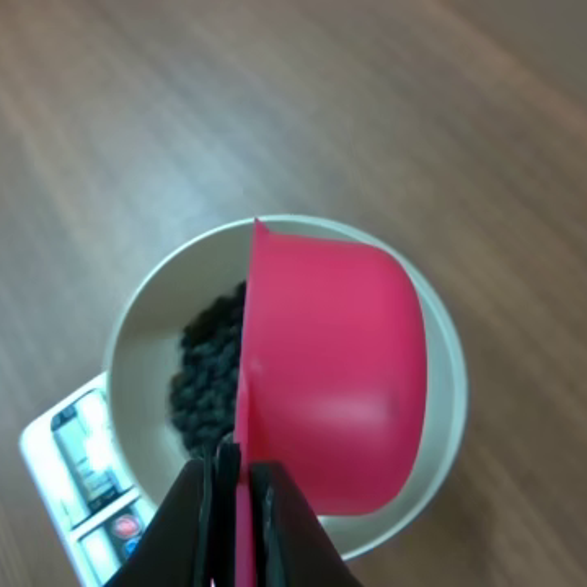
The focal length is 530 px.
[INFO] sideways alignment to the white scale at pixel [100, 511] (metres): left by 0.083
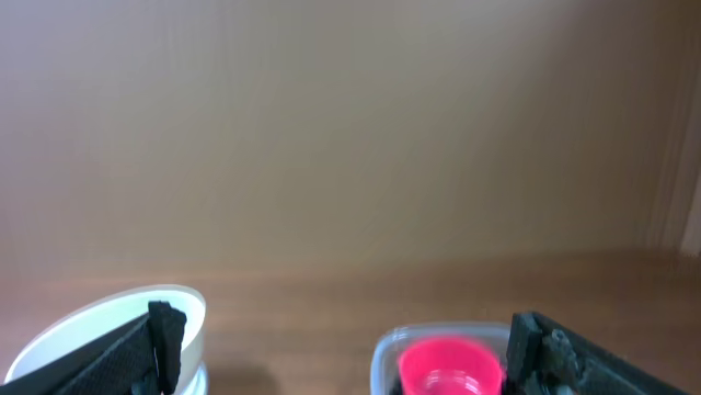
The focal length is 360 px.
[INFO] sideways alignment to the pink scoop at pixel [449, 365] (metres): right by 0.101
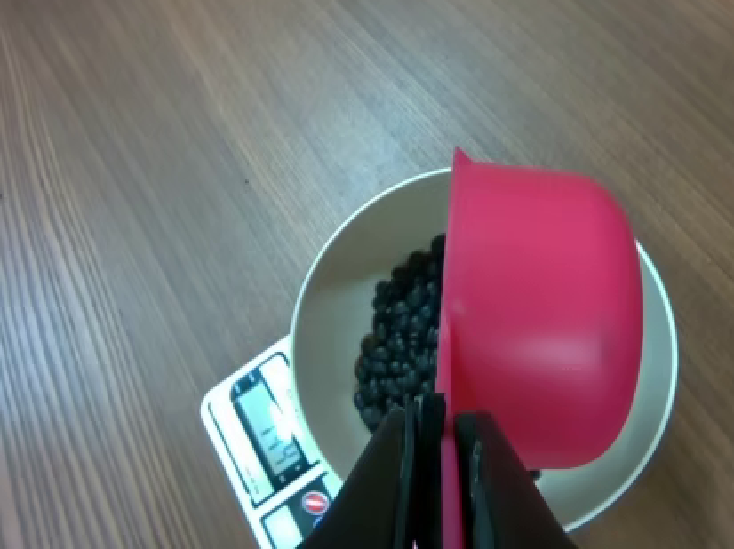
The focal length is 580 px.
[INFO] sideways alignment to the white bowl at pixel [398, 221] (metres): left by 0.023
